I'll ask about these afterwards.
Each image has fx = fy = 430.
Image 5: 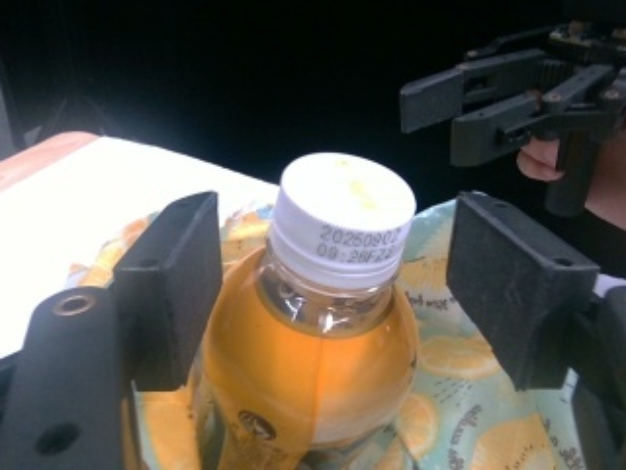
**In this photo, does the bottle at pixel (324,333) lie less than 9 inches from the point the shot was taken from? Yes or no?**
yes

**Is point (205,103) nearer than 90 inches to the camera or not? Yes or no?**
yes

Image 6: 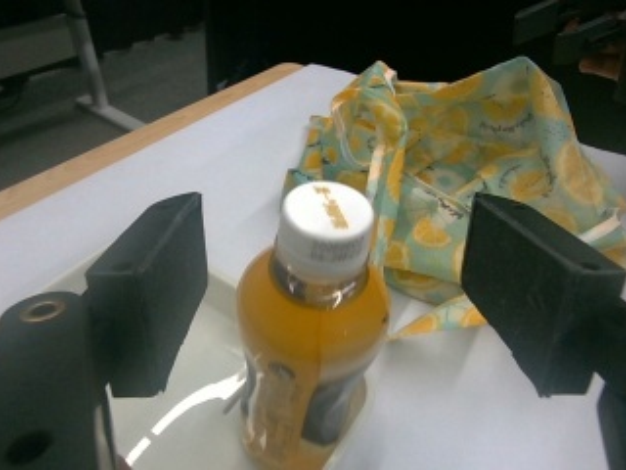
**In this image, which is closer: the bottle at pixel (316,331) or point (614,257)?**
bottle at pixel (316,331)

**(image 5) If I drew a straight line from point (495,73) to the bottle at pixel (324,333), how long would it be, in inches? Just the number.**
8.1

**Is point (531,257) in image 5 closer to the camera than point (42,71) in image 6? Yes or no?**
yes

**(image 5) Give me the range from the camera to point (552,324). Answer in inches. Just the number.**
3.1

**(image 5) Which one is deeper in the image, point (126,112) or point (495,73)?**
point (126,112)

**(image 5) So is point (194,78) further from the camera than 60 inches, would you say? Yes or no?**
no

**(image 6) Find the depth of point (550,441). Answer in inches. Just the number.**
10.1

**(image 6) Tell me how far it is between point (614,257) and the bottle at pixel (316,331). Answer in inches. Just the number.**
10.6

